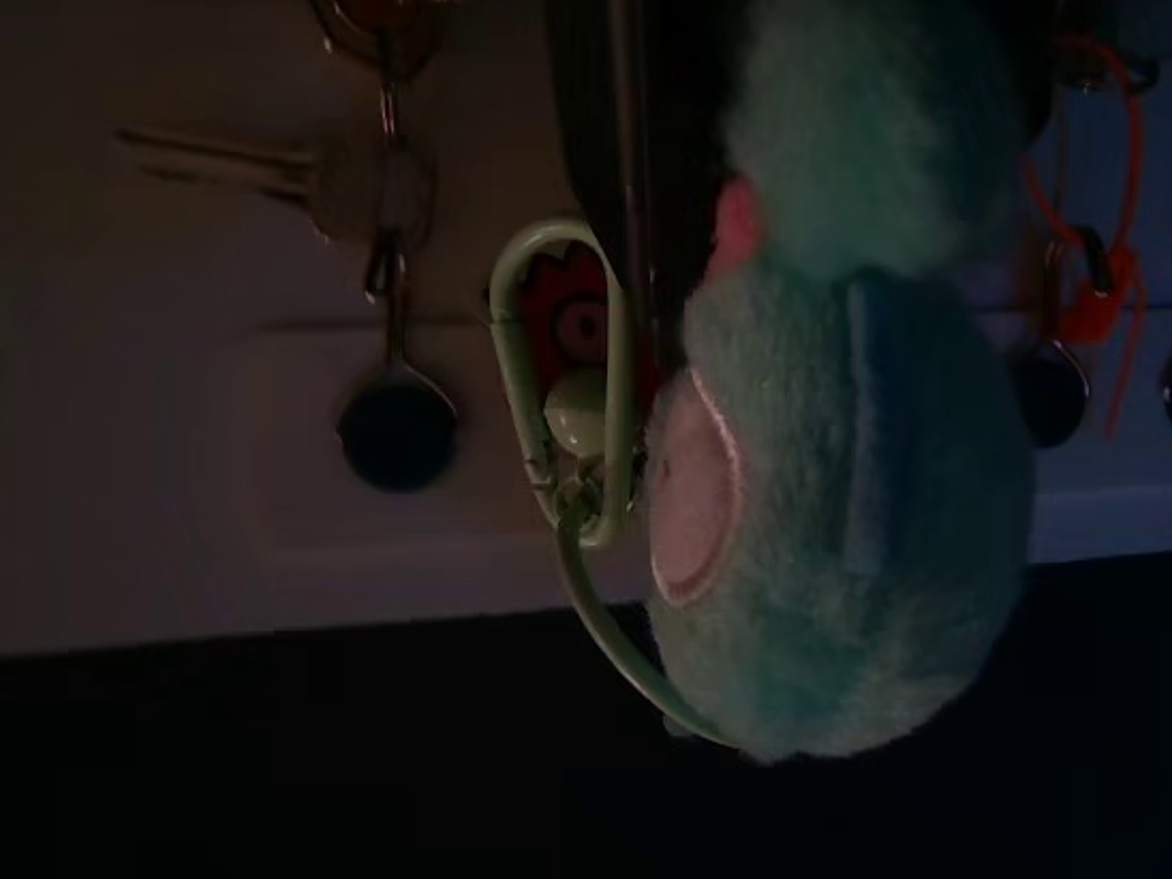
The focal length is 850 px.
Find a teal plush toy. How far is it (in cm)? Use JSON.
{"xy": [839, 475], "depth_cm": 5.9}
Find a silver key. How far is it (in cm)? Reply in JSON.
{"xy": [358, 187], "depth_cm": 13.0}
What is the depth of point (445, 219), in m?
0.134
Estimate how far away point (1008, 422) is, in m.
0.066
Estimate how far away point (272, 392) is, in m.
0.134
